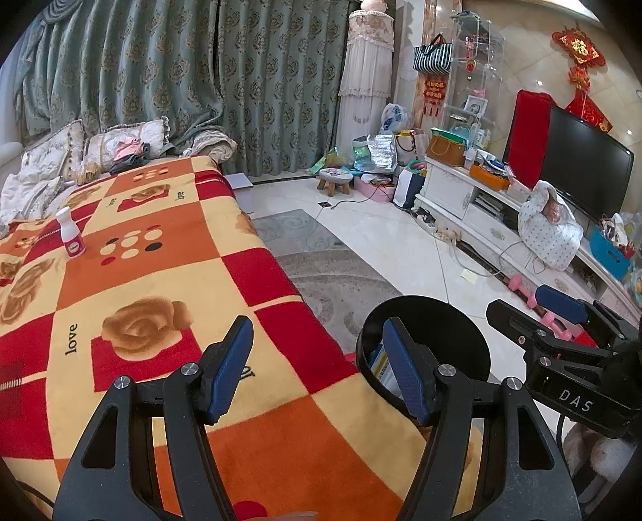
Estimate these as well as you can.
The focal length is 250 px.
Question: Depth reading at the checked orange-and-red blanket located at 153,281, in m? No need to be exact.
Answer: 0.3

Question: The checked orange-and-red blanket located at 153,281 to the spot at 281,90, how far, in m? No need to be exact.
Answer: 2.1

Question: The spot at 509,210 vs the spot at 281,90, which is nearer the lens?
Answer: spot at 509,210

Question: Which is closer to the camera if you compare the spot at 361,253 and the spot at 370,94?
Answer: spot at 361,253

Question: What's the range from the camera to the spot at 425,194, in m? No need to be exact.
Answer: 1.7

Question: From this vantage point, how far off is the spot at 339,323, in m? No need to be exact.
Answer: 0.9

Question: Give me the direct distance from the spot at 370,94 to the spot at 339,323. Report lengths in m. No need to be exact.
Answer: 2.0

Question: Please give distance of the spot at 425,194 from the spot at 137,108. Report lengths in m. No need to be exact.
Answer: 2.2

